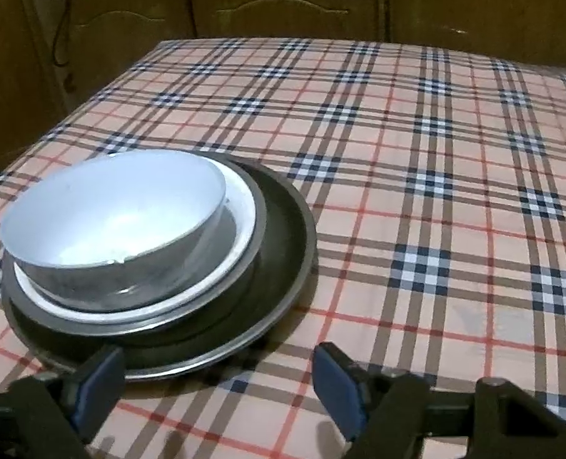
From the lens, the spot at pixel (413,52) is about 59.5 centimetres away.
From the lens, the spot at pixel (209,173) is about 26.3 centimetres away.
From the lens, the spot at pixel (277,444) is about 20.9 centimetres away.
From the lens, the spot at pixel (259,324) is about 23.7 centimetres away.
